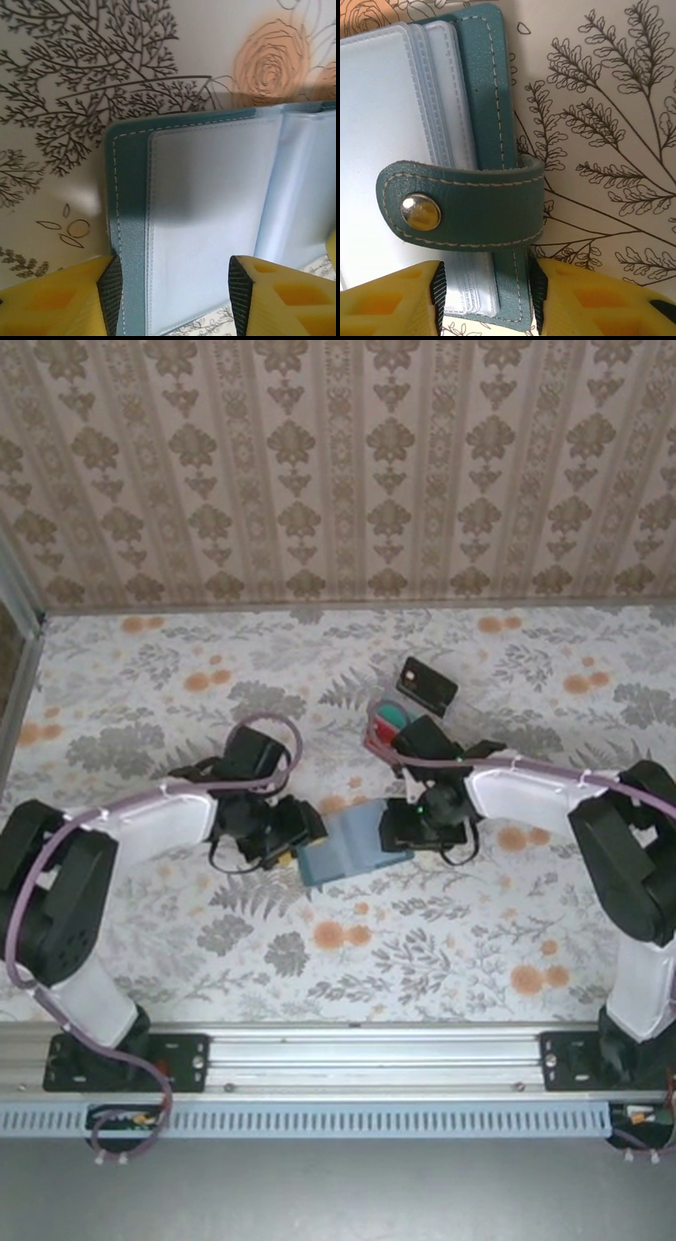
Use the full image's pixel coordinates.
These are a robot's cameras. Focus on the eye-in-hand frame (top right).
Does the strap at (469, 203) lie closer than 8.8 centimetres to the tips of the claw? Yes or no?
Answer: yes
